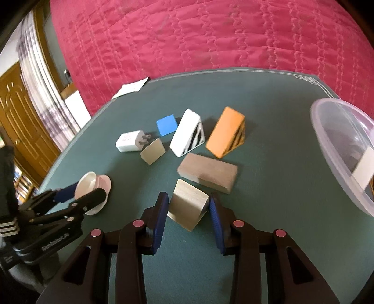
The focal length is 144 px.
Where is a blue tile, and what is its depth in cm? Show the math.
Location: (166, 124)
Endpoints: (157, 129), (176, 121)
Apparent size = sqrt((176 - 157)**2 + (129 - 121)**2) = 21 px
Real size ~ 3.2 cm
Distance = focal length * real size / apparent size = 144 * 3.2 / 21 = 21.9 cm
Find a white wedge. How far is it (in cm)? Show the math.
Location: (187, 135)
Endpoints: (180, 157), (200, 116)
Apparent size = sqrt((200 - 180)**2 + (157 - 116)**2) = 46 px
Real size ~ 5.7 cm
Distance = focal length * real size / apparent size = 144 * 5.7 / 46 = 17.8 cm
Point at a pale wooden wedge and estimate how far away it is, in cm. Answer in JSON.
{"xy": [189, 206], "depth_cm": 11.0}
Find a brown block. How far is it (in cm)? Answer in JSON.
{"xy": [208, 173], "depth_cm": 14.1}
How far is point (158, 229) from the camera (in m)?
0.078
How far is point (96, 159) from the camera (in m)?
0.237
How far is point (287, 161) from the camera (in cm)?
13.9
